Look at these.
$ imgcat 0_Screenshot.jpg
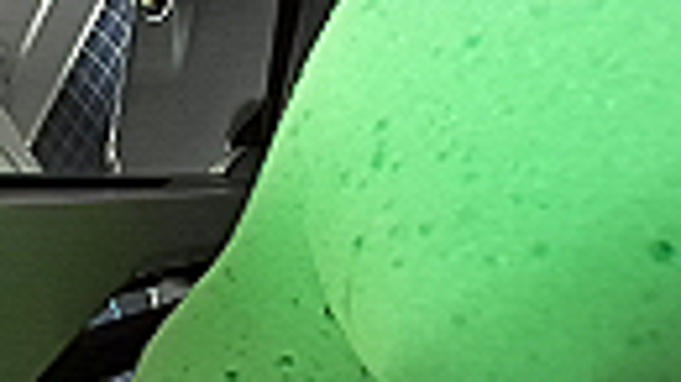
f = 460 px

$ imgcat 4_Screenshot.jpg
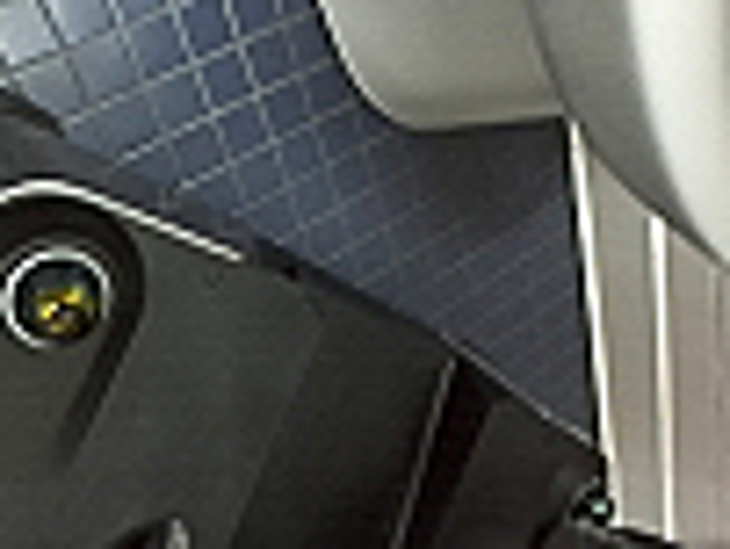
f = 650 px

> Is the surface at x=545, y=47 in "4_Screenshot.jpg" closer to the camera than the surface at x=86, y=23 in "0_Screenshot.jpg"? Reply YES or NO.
YES.
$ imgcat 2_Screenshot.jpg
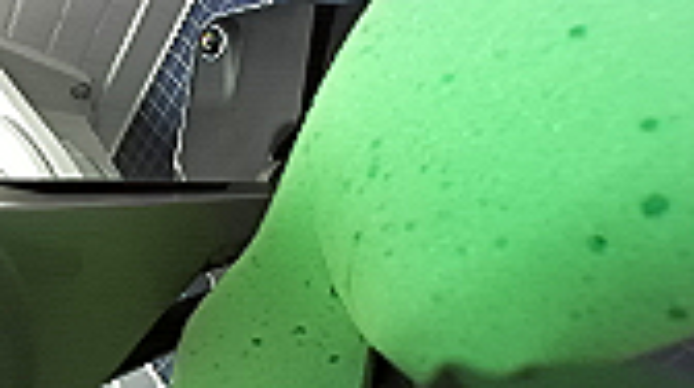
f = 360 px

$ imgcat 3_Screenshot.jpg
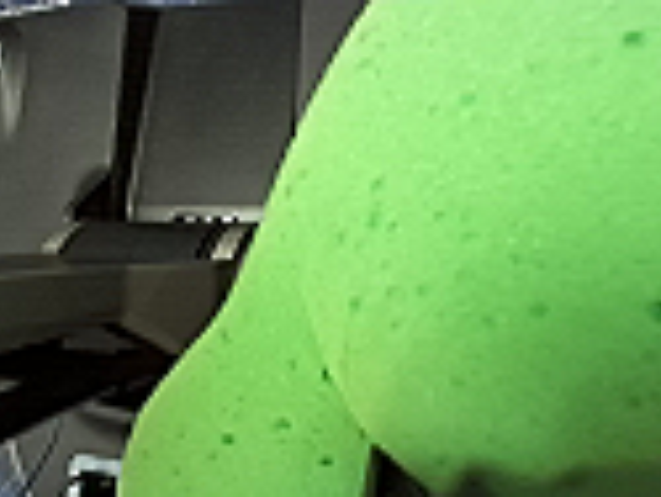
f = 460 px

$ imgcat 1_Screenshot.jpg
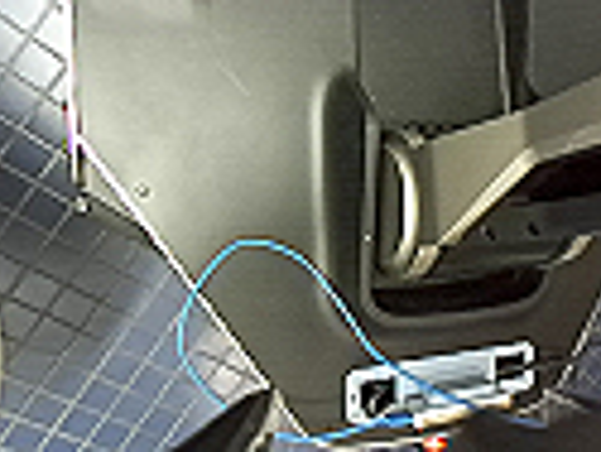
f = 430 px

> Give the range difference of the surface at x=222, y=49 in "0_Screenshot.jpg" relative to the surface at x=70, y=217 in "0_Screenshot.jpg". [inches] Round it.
15
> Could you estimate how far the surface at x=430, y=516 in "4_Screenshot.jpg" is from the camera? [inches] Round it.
21
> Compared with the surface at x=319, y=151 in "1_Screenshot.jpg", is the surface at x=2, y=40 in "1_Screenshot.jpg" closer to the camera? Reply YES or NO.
NO.
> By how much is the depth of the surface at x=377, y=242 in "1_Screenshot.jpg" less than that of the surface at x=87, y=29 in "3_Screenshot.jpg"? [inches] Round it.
5
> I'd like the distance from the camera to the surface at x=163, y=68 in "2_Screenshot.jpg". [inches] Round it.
41
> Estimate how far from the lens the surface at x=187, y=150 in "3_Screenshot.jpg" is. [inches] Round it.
19
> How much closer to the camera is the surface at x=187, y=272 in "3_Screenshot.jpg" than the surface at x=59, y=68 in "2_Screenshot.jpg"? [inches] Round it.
24
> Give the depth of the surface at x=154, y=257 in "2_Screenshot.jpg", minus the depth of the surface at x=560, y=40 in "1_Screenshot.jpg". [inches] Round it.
-11
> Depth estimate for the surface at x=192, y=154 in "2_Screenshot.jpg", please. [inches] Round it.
23
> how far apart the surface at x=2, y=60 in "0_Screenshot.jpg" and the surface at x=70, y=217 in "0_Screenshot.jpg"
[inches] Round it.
42
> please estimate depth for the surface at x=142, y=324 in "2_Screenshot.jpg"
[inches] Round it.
6
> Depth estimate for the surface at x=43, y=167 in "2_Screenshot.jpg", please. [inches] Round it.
22
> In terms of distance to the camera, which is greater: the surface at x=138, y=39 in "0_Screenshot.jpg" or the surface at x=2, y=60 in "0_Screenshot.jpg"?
surface at x=2, y=60 in "0_Screenshot.jpg"
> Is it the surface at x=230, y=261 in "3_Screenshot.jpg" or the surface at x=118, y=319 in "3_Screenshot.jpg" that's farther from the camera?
surface at x=230, y=261 in "3_Screenshot.jpg"
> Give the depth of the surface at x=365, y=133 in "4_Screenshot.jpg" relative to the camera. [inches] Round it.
29
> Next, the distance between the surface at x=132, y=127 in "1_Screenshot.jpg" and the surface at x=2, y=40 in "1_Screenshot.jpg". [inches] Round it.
14
